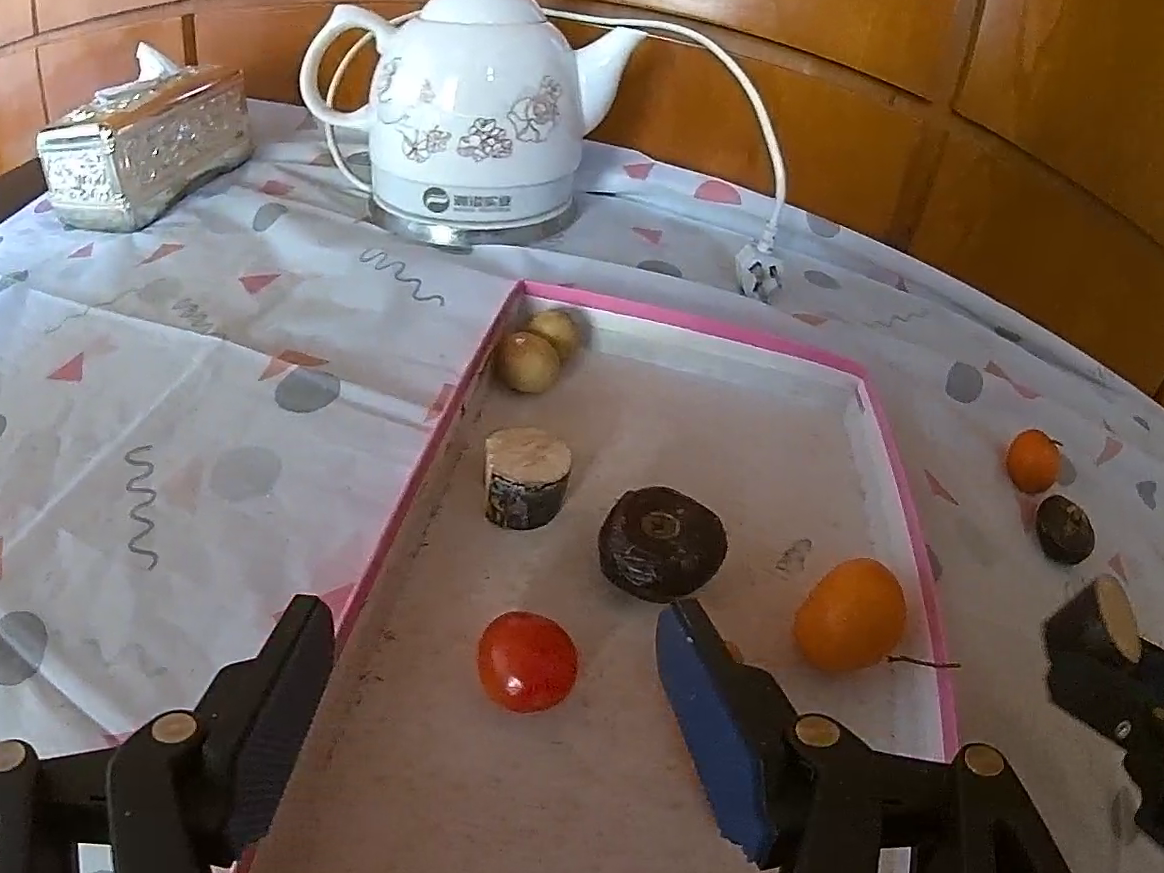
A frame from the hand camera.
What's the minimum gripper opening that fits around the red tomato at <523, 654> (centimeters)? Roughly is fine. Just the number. 3
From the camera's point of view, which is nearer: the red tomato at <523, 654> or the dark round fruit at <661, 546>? red tomato
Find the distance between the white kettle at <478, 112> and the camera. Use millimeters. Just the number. 329
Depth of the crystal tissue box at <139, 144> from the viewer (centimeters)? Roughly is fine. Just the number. 37
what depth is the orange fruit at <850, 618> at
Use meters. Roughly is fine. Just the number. 0.16
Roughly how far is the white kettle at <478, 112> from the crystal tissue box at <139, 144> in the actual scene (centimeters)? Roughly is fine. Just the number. 27
